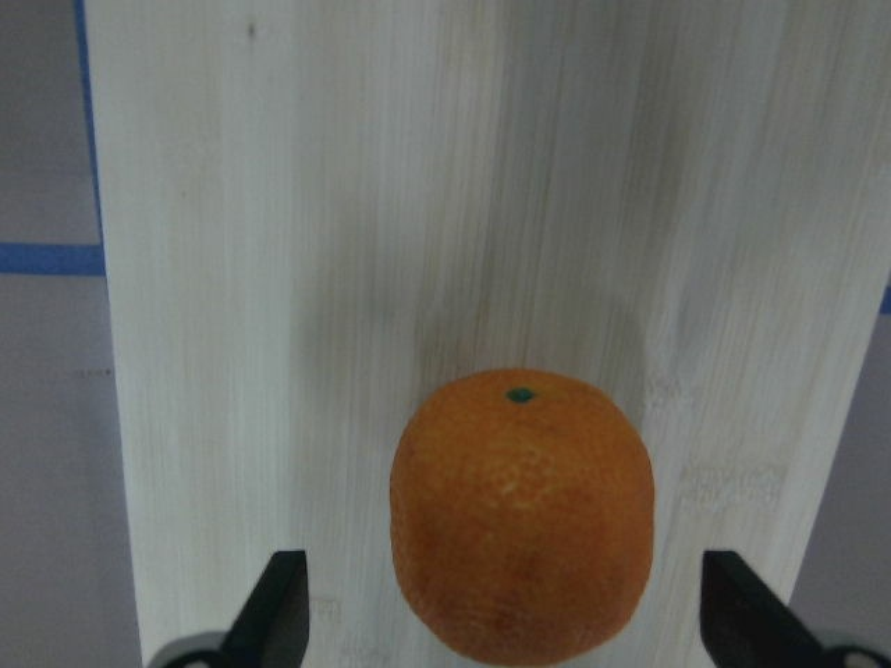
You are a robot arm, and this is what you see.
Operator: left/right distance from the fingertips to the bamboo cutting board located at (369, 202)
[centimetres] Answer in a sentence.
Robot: Laterally, the bamboo cutting board lies away from the gripper tips by 3.6 cm to the left.
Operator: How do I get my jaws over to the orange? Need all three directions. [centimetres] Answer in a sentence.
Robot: To touch the orange, the robot must shift its gripper 0.4 cm to the right, 2.6 cm up and 0.8 cm back.
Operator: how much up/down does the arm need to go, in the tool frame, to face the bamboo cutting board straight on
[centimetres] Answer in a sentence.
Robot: In the gripper frame, the bamboo cutting board's up/down displacement from the approach line is 9.3 cm up.
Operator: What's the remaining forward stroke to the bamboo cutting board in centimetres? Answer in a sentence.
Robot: Along the tool axis, the bamboo cutting board sits beyond the tool tip by 3.6 cm.
